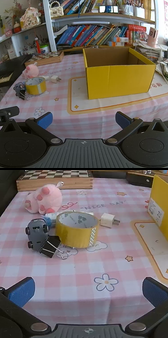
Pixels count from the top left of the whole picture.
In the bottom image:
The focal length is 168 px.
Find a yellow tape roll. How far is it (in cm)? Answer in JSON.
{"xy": [76, 229], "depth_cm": 30.8}
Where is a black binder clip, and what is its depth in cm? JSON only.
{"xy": [50, 246], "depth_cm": 30.6}
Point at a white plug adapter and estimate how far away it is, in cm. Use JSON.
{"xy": [108, 220], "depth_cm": 39.3}
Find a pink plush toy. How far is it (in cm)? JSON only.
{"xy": [43, 199], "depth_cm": 41.3}
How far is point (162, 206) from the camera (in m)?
0.39
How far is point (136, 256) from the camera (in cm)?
32.6
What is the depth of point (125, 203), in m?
0.52
